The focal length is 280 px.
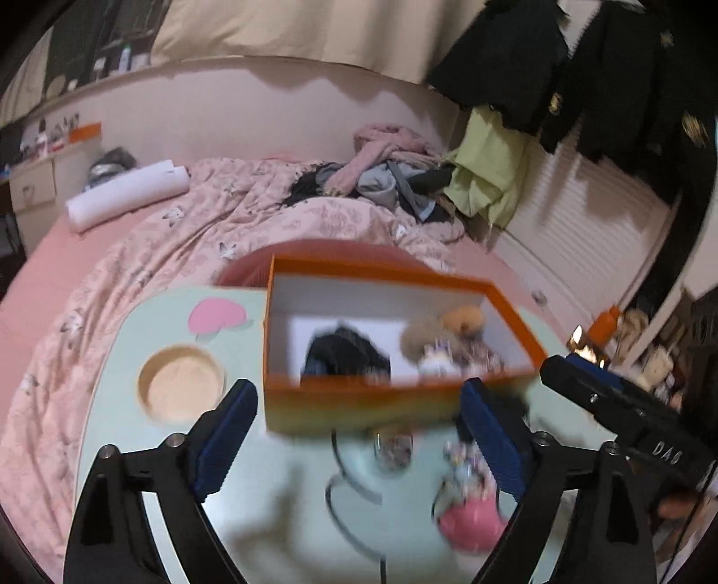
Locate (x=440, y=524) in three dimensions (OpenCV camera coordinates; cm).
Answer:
(5.7, 15.5, 14.3)

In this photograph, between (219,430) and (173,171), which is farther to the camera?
(173,171)

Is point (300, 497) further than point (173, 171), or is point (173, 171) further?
point (173, 171)

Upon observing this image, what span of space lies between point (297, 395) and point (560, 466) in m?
0.129

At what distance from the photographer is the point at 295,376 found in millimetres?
215

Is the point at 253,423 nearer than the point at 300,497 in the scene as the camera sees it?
No

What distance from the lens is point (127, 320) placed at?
0.206 m

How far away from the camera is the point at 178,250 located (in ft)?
1.761

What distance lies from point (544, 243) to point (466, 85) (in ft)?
2.283

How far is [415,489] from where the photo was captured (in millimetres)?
163

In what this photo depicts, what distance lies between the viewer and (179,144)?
3.051 feet

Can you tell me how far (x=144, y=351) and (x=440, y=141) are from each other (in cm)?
136.9

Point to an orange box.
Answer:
(391, 404)

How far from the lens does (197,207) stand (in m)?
0.630

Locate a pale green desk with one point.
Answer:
[112, 395]

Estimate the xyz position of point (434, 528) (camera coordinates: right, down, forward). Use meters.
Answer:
(0.052, 0.156, 0.139)

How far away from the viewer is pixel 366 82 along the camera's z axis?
909mm

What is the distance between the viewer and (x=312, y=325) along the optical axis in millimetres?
264
